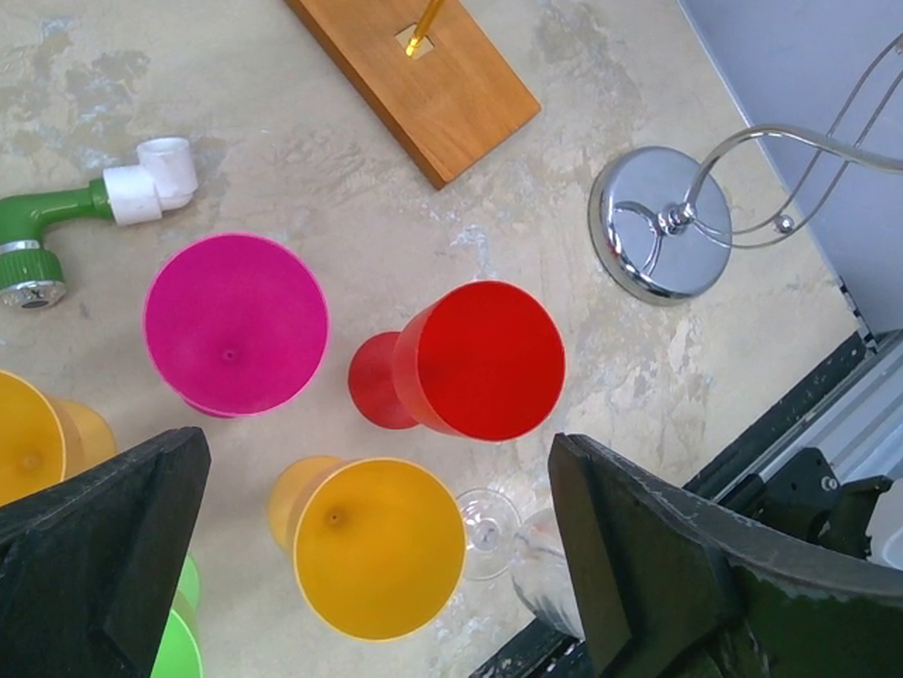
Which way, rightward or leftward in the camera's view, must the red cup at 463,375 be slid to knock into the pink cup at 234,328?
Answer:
Leftward.
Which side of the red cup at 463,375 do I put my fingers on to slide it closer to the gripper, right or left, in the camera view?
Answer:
Right.
